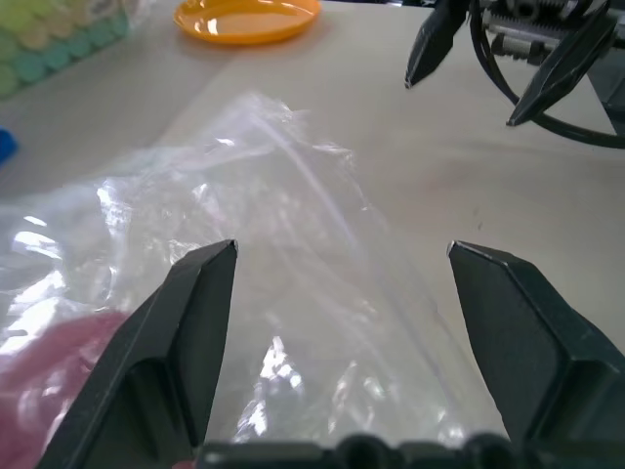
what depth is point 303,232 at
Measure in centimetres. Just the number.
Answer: 20.3
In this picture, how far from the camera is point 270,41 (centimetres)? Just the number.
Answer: 38.0
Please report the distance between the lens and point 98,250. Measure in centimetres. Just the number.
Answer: 17.9
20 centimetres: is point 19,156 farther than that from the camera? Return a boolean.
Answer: true
